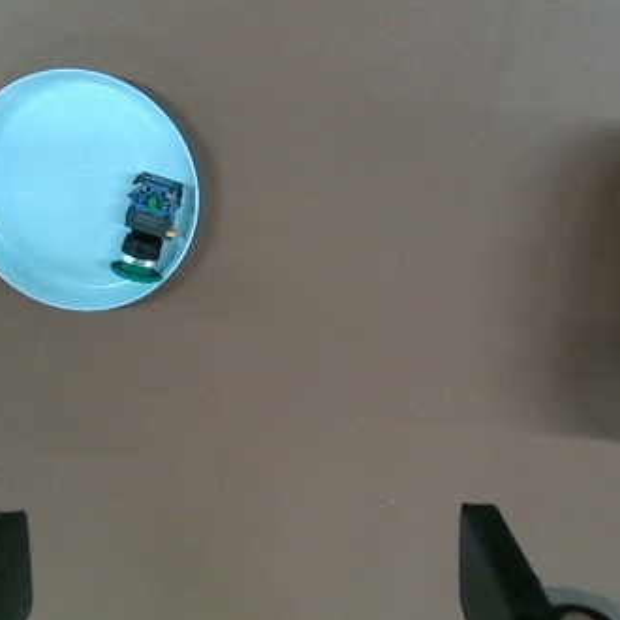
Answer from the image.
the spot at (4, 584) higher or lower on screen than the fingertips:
lower
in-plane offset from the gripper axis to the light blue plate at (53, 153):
174 mm left and 97 mm up
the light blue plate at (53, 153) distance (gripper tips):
446 mm
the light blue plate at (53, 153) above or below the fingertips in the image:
above
